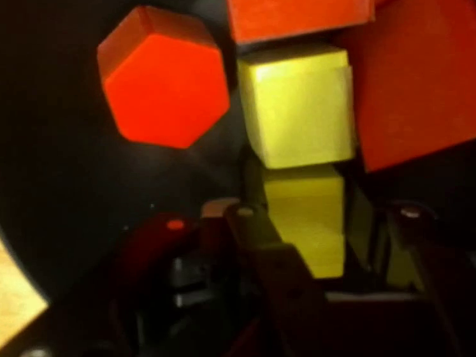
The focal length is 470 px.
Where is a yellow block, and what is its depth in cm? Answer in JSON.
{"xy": [295, 78], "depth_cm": 14.1}
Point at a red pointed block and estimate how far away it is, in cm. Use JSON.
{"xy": [442, 67], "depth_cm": 12.5}
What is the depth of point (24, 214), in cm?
13.8
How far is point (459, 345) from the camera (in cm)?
7.3
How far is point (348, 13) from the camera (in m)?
0.128
